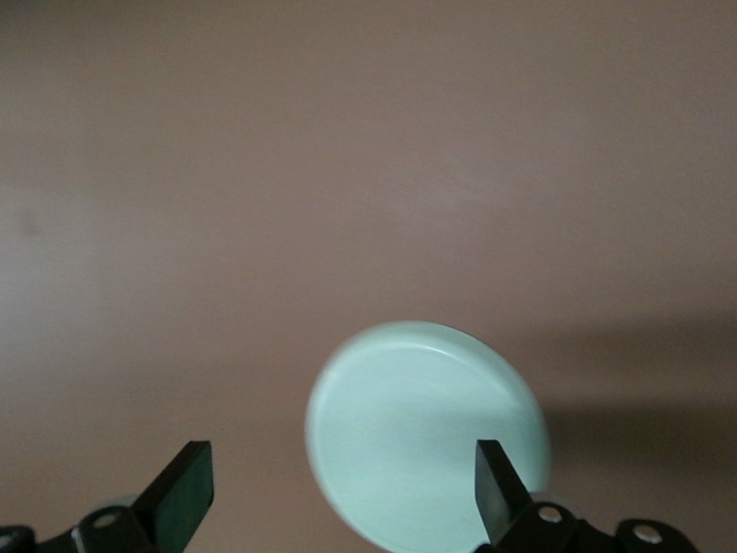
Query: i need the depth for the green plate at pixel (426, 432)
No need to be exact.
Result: 32 centimetres.
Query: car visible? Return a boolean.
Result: false
